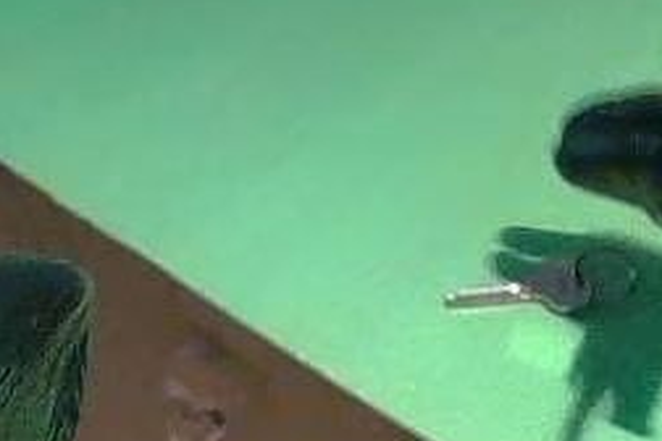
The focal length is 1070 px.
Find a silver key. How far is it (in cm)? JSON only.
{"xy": [555, 284], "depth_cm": 38.2}
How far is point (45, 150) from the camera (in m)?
0.42
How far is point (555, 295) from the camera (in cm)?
37.8
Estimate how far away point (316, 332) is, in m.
0.37
